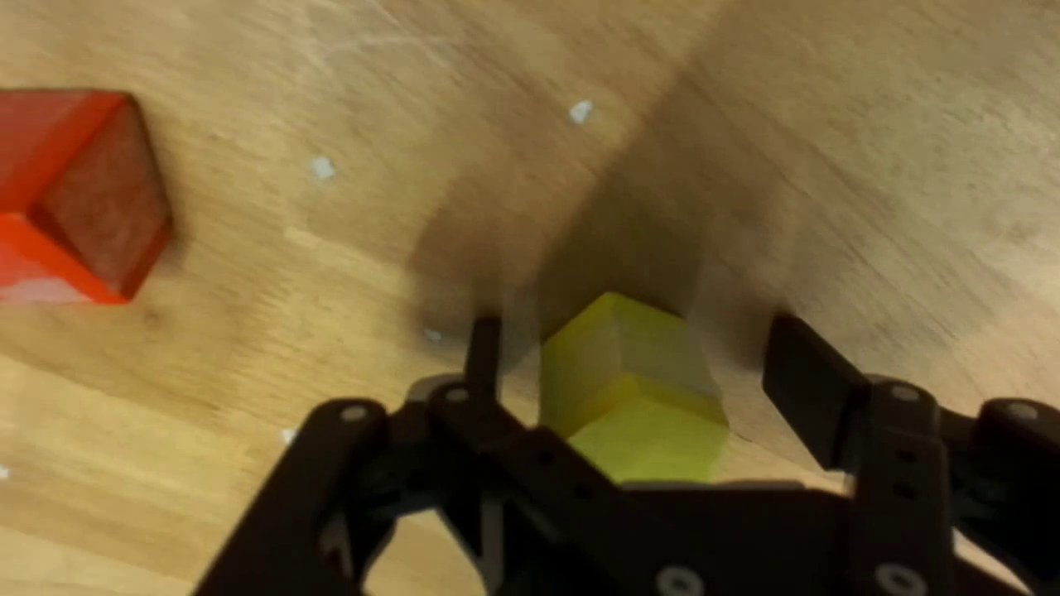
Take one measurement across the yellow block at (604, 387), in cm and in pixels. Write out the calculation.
Real size ≈ 4.2 cm
Edge pixels: (539, 387), (719, 387)
Apparent size = 719 - 539 = 180 px
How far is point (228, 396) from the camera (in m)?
0.18
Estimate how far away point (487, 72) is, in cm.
13.2
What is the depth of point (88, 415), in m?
0.18
